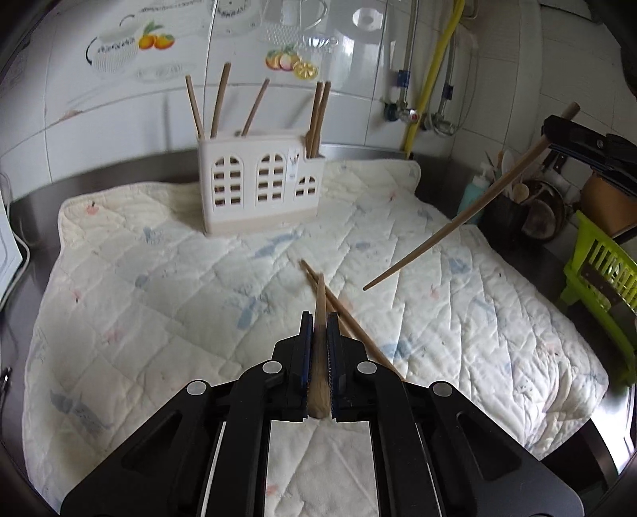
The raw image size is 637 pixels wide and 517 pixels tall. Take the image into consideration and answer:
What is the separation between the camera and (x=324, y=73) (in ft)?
1.195

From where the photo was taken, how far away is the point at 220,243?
0.322m

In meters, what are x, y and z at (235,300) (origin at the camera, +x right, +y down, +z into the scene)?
(-0.090, 0.045, 0.244)

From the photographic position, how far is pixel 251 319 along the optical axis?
22.8cm

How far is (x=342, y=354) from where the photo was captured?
0.087 meters

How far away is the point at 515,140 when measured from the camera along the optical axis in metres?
0.424

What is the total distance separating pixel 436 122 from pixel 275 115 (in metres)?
0.385

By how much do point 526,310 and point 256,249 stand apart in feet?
1.374

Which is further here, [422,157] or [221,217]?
[422,157]

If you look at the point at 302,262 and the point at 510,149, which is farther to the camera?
the point at 510,149

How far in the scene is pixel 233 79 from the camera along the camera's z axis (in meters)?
0.308

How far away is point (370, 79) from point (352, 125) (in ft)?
0.367

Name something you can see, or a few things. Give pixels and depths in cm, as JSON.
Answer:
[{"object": "quilted mat", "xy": [159, 278], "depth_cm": 24.7}]

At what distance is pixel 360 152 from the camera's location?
1.565ft

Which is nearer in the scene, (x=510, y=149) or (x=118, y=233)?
(x=118, y=233)

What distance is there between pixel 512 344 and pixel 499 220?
0.354 m

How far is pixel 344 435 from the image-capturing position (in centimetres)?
14.8

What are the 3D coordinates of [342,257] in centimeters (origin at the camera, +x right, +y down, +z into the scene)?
(3.0, 0.0, 33.6)
